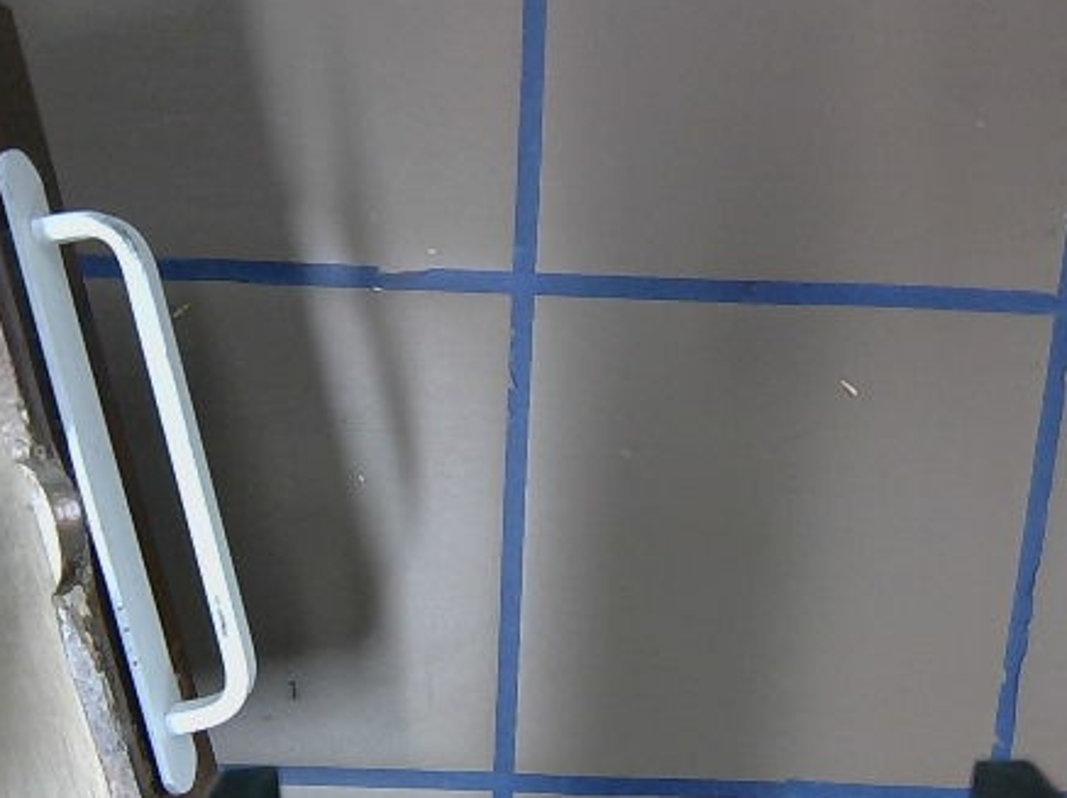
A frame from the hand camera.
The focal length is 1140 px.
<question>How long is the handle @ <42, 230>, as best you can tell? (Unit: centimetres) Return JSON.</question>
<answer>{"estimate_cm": 17.4}</answer>
